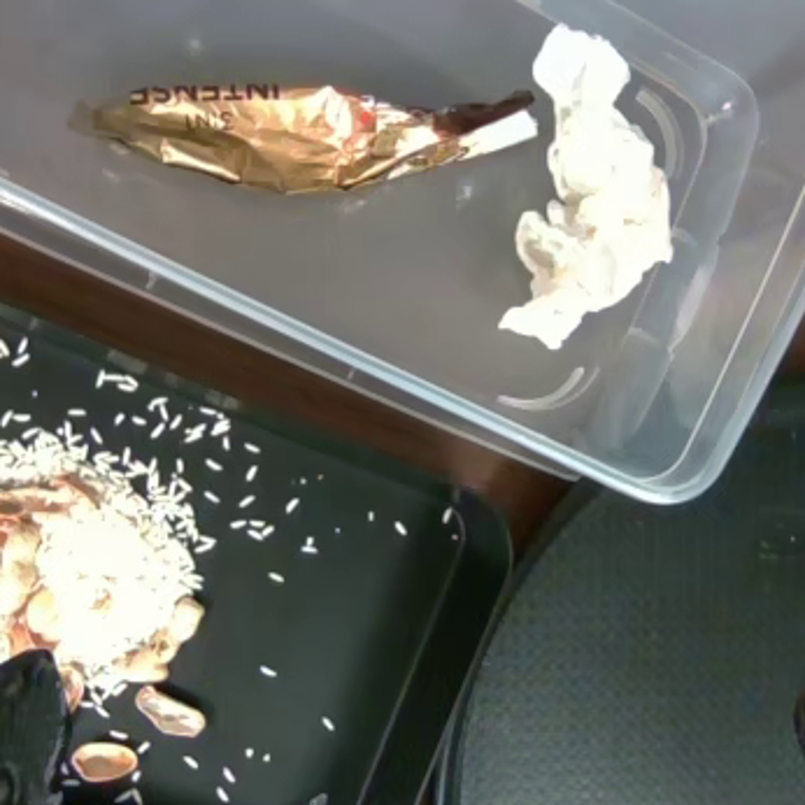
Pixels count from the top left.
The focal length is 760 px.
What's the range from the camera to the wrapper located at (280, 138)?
about 10.9 inches
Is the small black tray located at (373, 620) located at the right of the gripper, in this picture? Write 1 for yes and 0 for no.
0
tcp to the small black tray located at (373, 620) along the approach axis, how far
about 6.8 inches
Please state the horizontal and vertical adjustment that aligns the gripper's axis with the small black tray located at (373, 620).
1.1 inches left / 5.5 inches down
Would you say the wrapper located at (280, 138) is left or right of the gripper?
left
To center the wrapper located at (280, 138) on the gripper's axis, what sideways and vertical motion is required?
2.3 inches left / 1.7 inches up
